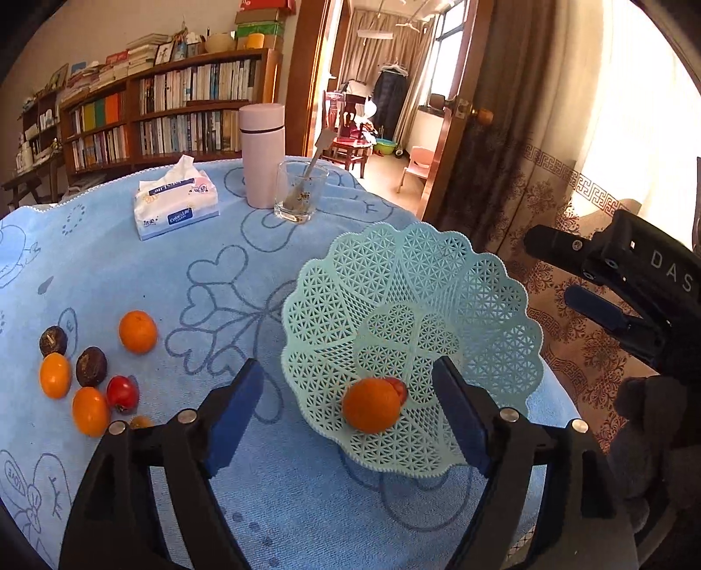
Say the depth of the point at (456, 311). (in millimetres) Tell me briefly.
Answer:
About 267 mm from the camera.
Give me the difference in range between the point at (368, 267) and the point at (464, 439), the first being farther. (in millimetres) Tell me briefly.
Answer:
196 mm.
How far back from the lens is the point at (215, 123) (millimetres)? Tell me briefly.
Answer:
1020 mm or so.
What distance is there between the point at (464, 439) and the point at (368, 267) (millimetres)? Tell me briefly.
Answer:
Around 210 mm.
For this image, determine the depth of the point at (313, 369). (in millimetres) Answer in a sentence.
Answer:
It's roughly 186 mm from the lens.
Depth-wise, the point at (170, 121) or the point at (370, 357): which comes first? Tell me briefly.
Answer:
The point at (370, 357), I think.
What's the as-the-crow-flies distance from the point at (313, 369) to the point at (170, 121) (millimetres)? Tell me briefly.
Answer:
Roughly 1515 mm.
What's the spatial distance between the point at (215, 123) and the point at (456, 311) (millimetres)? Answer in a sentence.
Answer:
They're about 1357 mm apart.
